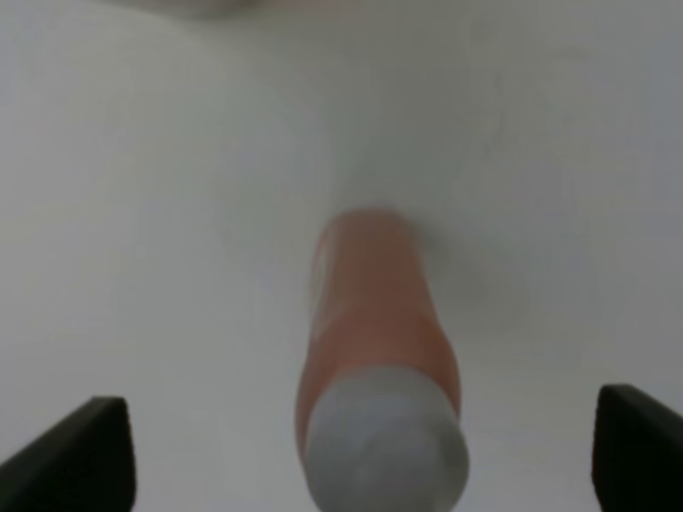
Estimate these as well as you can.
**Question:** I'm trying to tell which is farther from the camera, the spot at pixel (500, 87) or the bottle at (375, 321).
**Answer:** The spot at pixel (500, 87) is the more distant one.

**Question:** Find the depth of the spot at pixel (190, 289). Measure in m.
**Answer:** 0.206 meters.

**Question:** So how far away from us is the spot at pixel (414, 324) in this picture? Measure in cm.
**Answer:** Close to 12.3 centimeters.

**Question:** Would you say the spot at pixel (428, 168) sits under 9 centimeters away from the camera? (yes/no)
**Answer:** No

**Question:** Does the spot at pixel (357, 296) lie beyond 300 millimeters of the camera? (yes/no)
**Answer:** No

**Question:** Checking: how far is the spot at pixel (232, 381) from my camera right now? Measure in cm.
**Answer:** The spot at pixel (232, 381) sits about 21.6 centimeters away.

